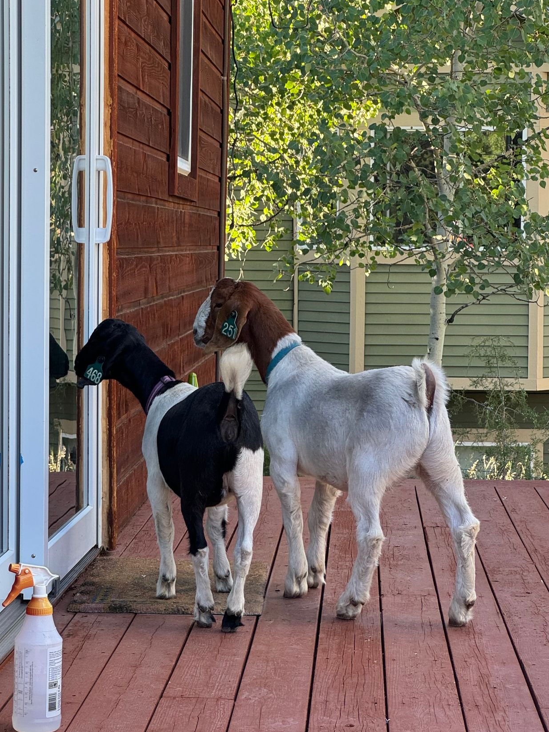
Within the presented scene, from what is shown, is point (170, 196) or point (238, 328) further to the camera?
point (170, 196)

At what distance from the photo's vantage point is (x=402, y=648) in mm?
3224

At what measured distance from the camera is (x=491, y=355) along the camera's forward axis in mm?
10728

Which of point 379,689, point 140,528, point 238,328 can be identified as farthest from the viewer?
point 140,528

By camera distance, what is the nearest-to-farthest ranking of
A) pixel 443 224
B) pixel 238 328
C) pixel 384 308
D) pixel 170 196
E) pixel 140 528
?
pixel 238 328, pixel 140 528, pixel 170 196, pixel 443 224, pixel 384 308

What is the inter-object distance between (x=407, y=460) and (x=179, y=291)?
2899 mm

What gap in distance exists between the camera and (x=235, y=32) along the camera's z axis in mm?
10263

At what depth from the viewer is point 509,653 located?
3.22 m

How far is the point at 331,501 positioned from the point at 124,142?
5.71 ft

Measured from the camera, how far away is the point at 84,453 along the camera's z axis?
151 inches

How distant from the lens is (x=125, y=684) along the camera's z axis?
9.44 ft

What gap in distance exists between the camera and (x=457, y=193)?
8.49 metres

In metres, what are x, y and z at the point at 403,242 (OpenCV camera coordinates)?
(1.18, -1.13, 9.15)

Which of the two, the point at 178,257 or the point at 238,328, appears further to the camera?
the point at 178,257

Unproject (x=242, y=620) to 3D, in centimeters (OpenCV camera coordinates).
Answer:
(-11, 86, 341)

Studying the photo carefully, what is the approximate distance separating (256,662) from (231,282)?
4.37ft

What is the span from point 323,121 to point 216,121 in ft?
6.15

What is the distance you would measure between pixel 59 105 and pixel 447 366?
8.61 meters

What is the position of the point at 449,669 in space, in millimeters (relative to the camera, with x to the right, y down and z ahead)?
(527, 913, 3051)

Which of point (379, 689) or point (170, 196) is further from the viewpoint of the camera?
point (170, 196)

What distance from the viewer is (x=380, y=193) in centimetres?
885

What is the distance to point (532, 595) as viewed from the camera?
382 centimetres

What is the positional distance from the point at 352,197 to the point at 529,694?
9070mm
